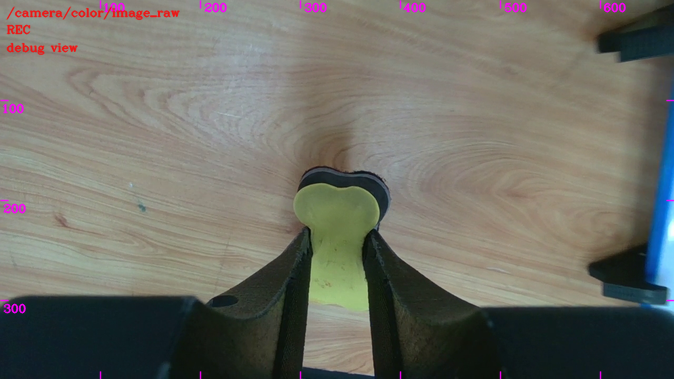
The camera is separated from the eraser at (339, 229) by 5.4 inches.
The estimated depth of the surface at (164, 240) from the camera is 7.8 inches.
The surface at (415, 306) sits 2.9 inches from the camera.
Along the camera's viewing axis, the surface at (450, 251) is 8.6 inches out.
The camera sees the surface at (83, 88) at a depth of 6.2 inches.
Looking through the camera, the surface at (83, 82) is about 6.2 inches away.
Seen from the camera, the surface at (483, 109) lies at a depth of 7.0 inches.
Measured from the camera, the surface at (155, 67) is 6.2 inches away.
